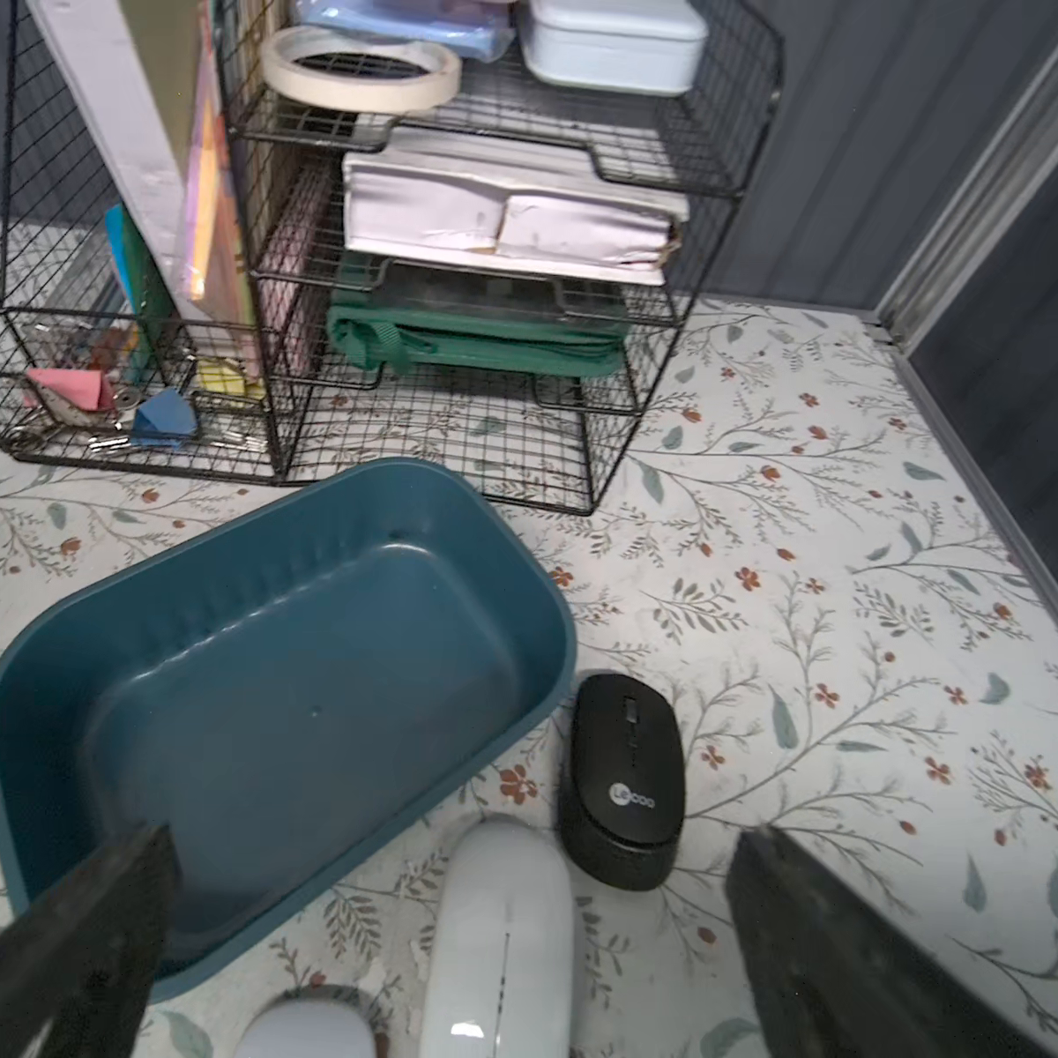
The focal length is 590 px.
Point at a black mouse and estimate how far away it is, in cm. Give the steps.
Location: (624, 778)
Opposite edges: (560, 770), (686, 793)
Span in the image = sqrt((686 - 560)**2 + (793 - 770)**2) = 128 px
Physical span ~ 6.2 cm
Distance from the camera = focal length * physical span / span in the image = 590 * 6.2 / 128 = 28.6 cm
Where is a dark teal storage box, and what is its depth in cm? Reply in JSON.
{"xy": [279, 696], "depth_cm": 32.4}
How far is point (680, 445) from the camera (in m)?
0.483
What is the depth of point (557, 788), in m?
0.314
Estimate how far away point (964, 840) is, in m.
0.317
